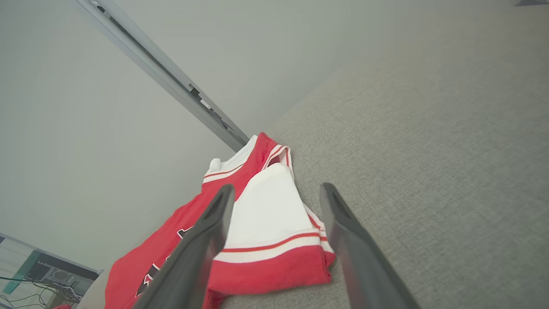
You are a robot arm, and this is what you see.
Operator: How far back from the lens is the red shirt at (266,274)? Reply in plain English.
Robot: Depth: 17.1 centimeters.
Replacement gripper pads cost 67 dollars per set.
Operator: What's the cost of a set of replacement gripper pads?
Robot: 67 dollars
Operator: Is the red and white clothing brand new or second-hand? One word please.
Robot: Unknown
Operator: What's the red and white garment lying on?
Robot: a grey textured surface
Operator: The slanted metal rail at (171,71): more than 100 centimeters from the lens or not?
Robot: no
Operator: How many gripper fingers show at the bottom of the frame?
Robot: There are two gripper fingers.
